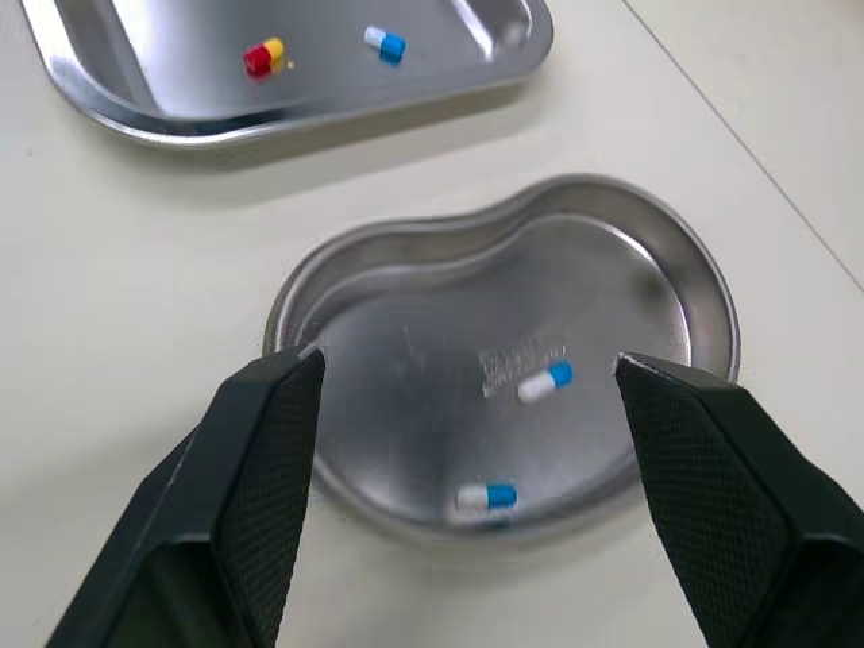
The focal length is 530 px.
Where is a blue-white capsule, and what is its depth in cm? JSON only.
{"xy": [388, 43], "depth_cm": 23.4}
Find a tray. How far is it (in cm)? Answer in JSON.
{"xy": [429, 316], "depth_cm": 18.8}
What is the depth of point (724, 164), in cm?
26.4
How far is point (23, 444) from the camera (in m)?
0.147
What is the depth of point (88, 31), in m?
0.188
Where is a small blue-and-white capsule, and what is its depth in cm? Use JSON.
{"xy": [537, 385], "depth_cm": 18.9}
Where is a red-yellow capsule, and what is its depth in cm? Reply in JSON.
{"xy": [259, 57], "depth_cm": 21.3}
